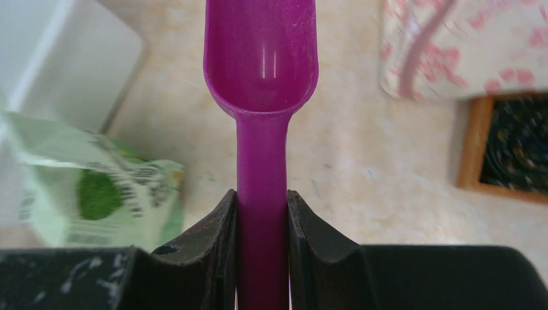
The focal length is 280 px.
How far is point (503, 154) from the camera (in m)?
0.239
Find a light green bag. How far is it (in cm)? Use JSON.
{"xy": [99, 200], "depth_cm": 25.6}
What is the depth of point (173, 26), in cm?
46.5
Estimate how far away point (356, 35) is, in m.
0.352
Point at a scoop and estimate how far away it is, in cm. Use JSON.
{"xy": [261, 46], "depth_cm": 15.4}
